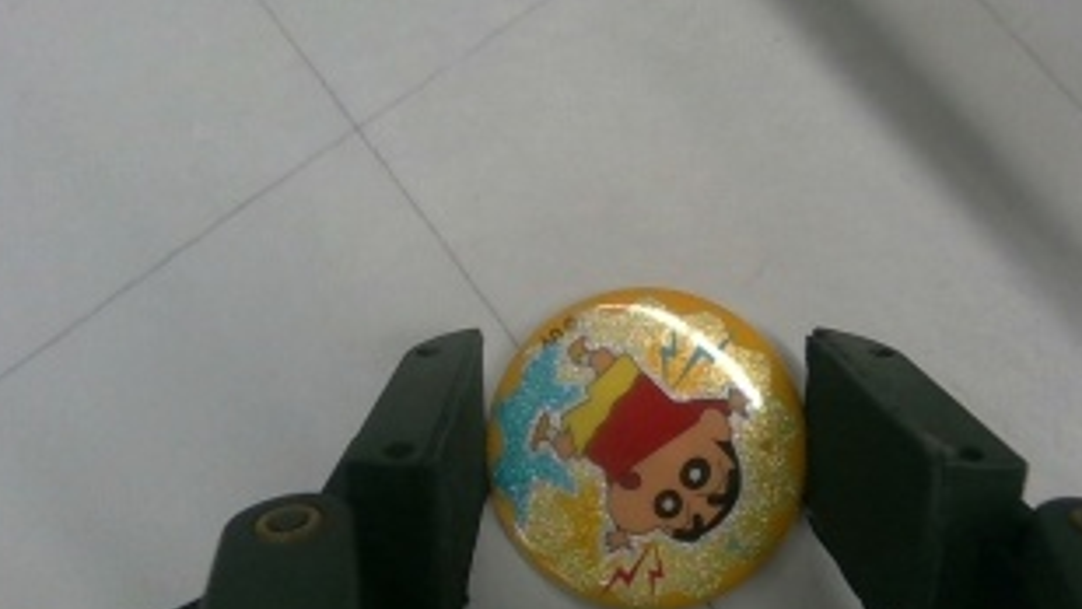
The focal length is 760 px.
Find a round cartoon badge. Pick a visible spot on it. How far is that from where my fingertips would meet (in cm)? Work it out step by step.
Where the fingertips would meet: pixel (636, 389), depth ≈ 11.2 cm
Round cartoon badge: pixel (646, 421), depth ≈ 8.6 cm
Ahead = object depth - fingertip depth = 8.6 - 11.2 = -2.6 cm
Right of the fingertips ≈ -0.1 cm
Down from the fingertips ≈ 0.2 cm
Straight-line distance = sqrt(ahead^2 + right^2 + down^2) = sqrt((-2.6)^2 + (-0.1)^2 + 0.2^2) = 2.6 cm
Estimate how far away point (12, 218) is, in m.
0.117
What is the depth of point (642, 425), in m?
0.086
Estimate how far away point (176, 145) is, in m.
0.119
